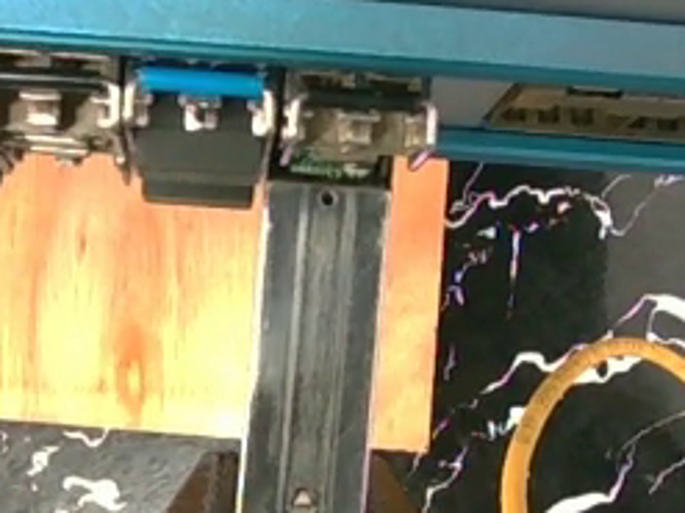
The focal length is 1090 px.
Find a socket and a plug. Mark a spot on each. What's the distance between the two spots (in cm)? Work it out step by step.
Socket: pixel (353, 123), depth ≈ 10.1 cm
Plug: pixel (320, 356), depth ≈ 11.6 cm
Difference in the image plane ≈ 2.2 cm
Depth difference = 11.6 - 10.1 = 1.5 cm
Straight-line distance = √(difference in the image plane² + depth difference²) = √(2.2² + 1.5²) = 2.7 cm
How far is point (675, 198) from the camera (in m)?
0.41
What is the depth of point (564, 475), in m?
0.40
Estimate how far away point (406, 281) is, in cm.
39.4
